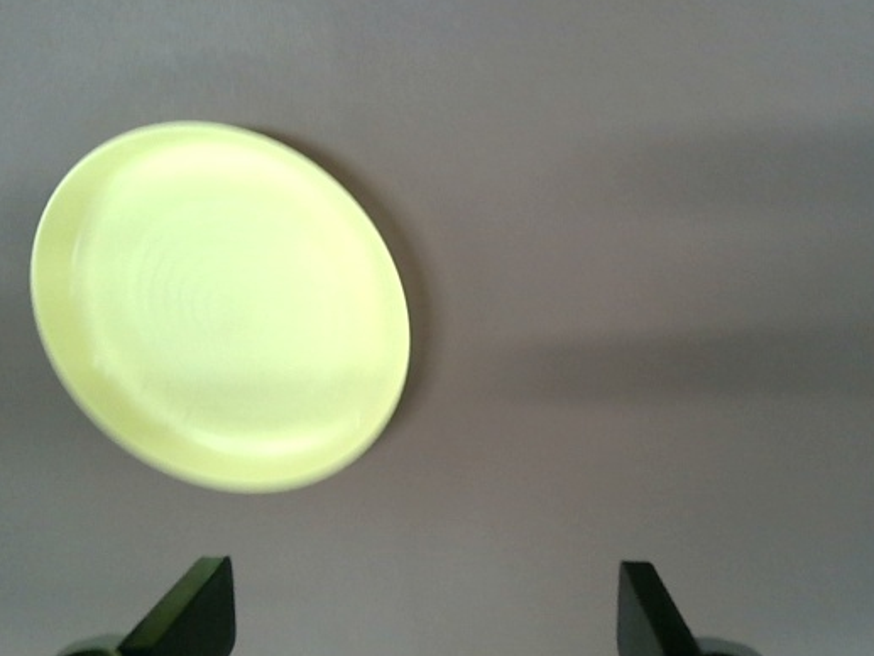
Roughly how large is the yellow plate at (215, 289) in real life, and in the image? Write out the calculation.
Real span: about 19.1 cm
Edges: (77, 164), (364, 450)
Span in the image = sqrt((364 - 77)^2 + (450 - 164)^2) = 405 px
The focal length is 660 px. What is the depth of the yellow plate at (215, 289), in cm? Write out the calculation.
Distance from the camera = focal length * real span / span in the image = 660 * 19.1 / 405 = 31.1 cm
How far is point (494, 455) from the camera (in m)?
0.352
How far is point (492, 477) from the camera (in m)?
0.357
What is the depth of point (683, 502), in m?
0.353
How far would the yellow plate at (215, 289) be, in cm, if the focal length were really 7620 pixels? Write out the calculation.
Distance from the camera = focal length * real span / span in the image = 7620 * 19.1 / 405 = 359.4 cm
